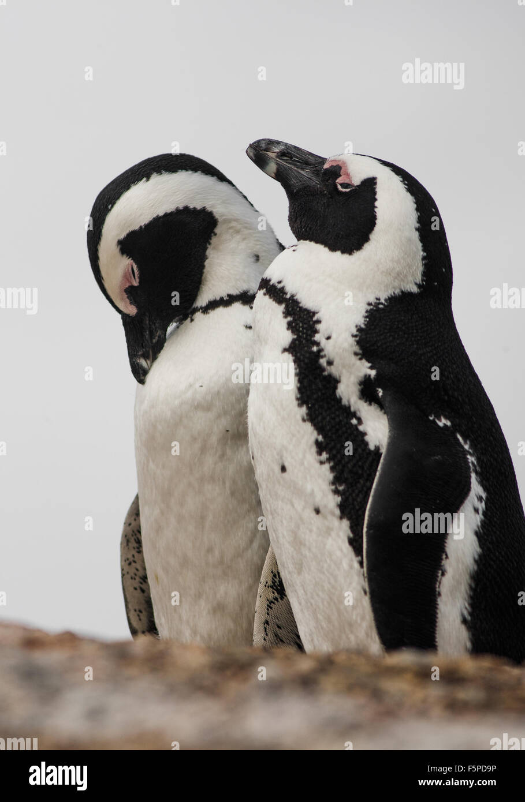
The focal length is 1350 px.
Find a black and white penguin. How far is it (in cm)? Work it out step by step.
Location: (187, 394)
Opposite edges: (172, 158), (200, 639)
Size in pixels = √((200 − 172)² + (639 − 158)²) = 482 px
Physical size ≈ 35.0 cm
Distance = focal length × physical size ÷ size in pixels = 1350 × 35.0 ÷ 482 = 98.0 cm
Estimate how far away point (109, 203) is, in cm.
99.4
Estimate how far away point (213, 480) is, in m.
0.948
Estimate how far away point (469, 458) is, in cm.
83.3
